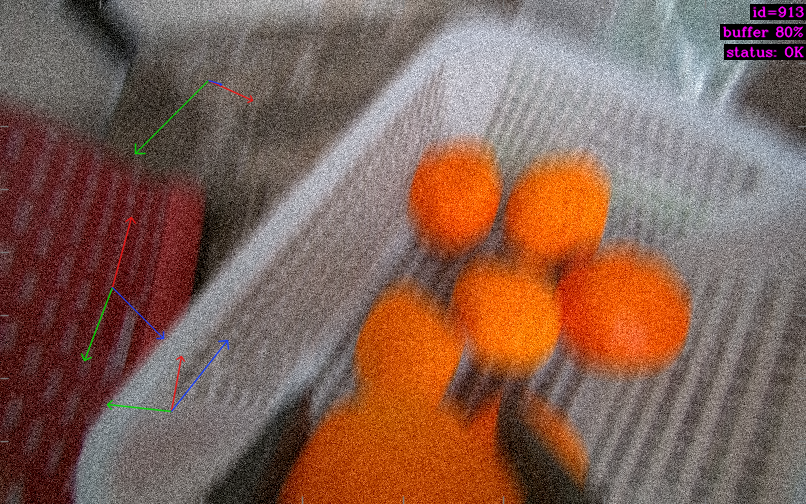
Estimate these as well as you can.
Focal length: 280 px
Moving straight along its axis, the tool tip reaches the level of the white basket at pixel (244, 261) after 0.073 metres.
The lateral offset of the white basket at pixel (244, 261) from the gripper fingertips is 0.085 metres to the left.
